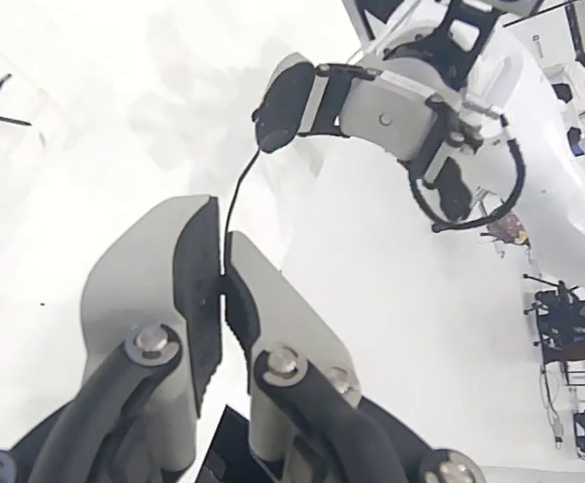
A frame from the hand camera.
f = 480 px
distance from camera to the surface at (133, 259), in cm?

about 10.0 cm

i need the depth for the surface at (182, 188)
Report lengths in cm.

about 34.6 cm

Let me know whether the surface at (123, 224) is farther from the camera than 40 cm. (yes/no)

no

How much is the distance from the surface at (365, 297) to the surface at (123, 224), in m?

about 2.019 m

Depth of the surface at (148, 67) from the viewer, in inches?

about 13.2 in

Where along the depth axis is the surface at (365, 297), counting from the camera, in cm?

about 224.7 cm

